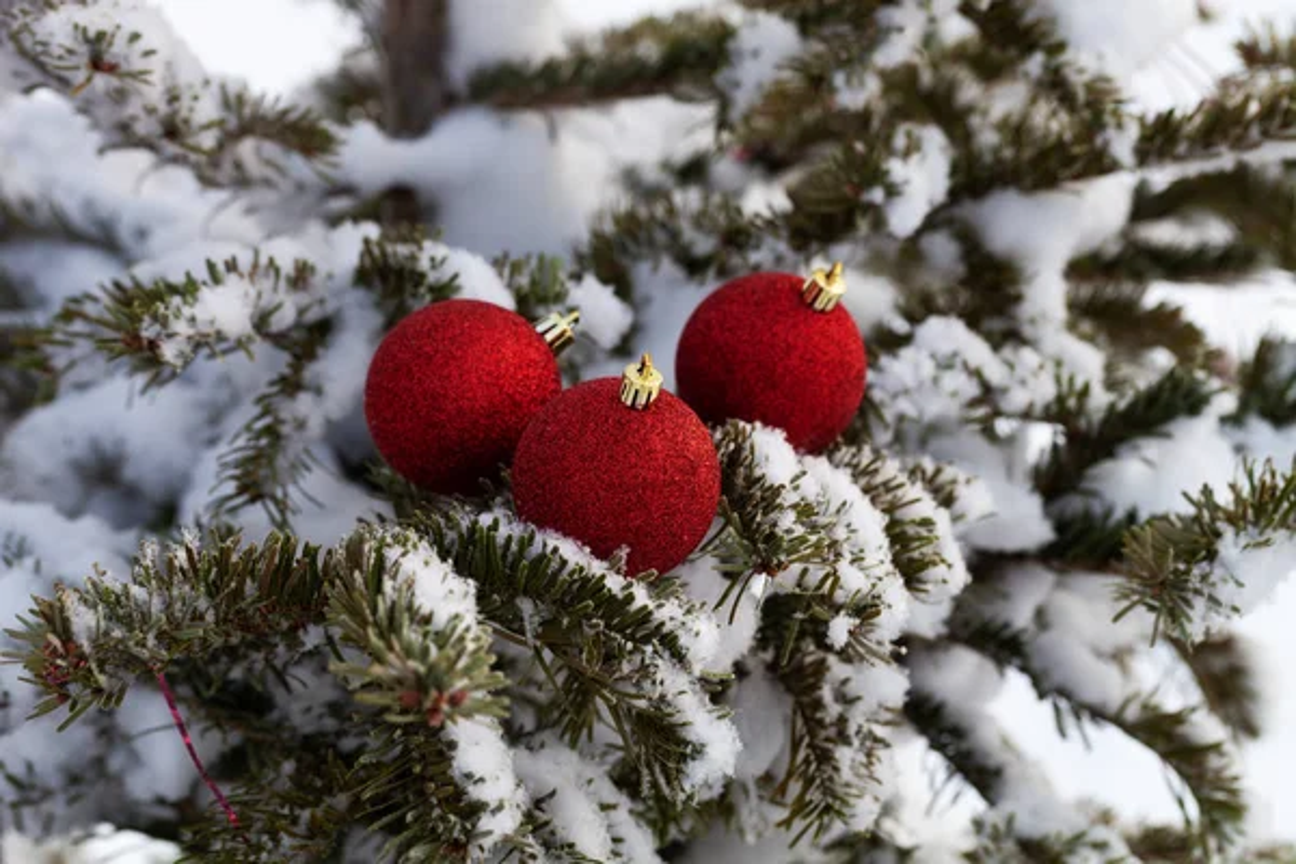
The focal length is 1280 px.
How far is it from the evergreen branch located at (597, 642) over to the glittery red bauble located at (618, 476)? Roughly is fine.
5 cm
how far between the point at (867, 698) and the red thin twig located at (193, 750)
Roughly is fine.
22 cm
the depth at the evergreen branch located at (597, 642)? Roughly is fine.
36 cm
Which has the larger depth value, the red thin twig or the point at (1016, 309)?
the point at (1016, 309)
